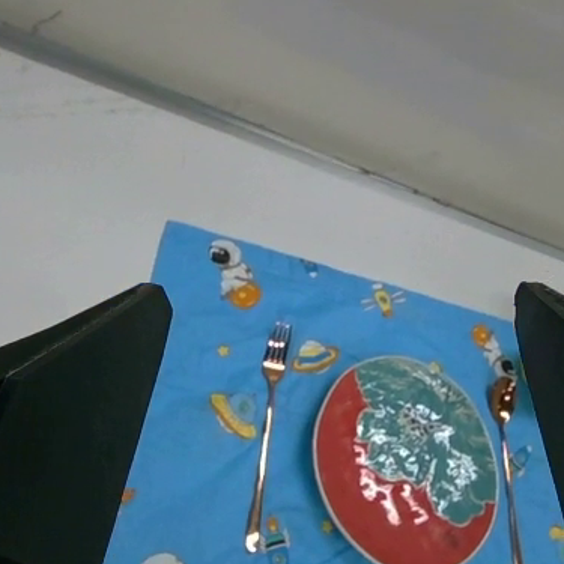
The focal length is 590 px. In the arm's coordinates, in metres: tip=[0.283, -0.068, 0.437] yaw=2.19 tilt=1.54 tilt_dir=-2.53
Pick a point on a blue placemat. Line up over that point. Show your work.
Blue placemat: at (181, 524)
Spot straight below the gripper: (108, 549)
Gap right in the picture ≈ 0.052 m
Gap up in the picture ≈ 0.023 m
Picture right, in the arm's axes = (cos(yaw), sin(yaw)) = (cos(2.19), sin(2.19)) = (-0.580, 0.814)
Picture up, in the arm's axes = (-sin(yaw), cos(yaw)) = (-0.814, -0.580)
Move = gap right × picture right + gap up × picture up = 0.052 × (-0.580, 0.814) + 0.023 × (-0.814, -0.580) = (-0.049, 0.029) m
New position = tip + move = (0.283, -0.068) + (-0.049, 0.029) = (0.234, -0.039) m
Distance to move = √((-0.049)² + 0.029²) = 0.057 m
Already lined up (within 0.02 m)? 0.057 ≥ 0.02, so no
